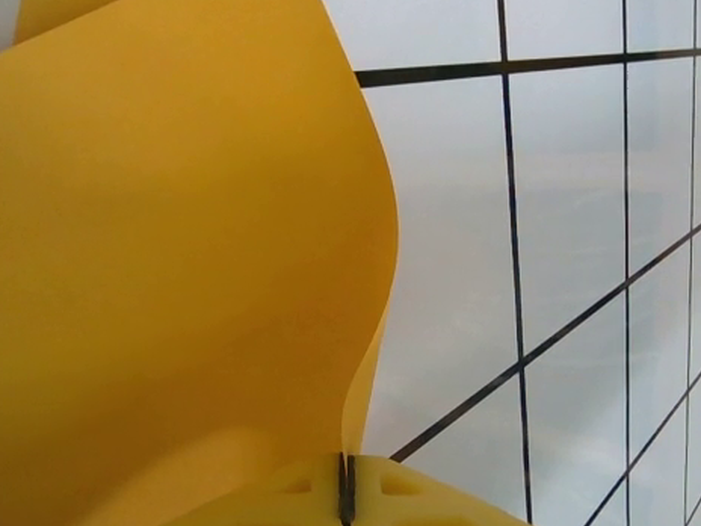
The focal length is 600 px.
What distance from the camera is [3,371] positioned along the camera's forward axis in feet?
0.28

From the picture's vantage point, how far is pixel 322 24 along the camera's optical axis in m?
0.12

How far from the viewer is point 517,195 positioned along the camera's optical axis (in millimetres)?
199

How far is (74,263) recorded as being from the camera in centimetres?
9.2

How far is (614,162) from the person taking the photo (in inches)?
10.02

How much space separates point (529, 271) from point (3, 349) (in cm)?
16.7

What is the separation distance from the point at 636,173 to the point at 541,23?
0.11 meters

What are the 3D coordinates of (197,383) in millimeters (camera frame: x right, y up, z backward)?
(-28, -22, -110)

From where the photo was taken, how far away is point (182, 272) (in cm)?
10.5

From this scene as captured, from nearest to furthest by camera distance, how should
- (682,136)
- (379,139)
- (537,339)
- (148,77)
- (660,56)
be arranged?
(148,77)
(379,139)
(537,339)
(660,56)
(682,136)

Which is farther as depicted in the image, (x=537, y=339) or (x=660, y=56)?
(x=660, y=56)

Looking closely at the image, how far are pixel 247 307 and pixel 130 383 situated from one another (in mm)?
26

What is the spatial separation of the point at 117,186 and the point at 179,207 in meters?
0.01

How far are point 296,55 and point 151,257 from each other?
0.05m

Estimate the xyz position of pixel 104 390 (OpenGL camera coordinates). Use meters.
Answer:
(-0.041, -0.021, -0.098)

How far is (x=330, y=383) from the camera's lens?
0.14 metres

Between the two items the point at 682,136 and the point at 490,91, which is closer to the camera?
the point at 490,91

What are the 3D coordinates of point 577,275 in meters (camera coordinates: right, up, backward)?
(0.090, -0.005, -0.238)

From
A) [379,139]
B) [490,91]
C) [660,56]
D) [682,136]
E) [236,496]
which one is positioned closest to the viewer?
[236,496]

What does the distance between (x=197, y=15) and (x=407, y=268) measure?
83mm

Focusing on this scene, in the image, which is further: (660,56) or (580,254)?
(660,56)

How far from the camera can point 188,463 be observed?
111 mm

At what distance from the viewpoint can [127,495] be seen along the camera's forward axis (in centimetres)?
10.3
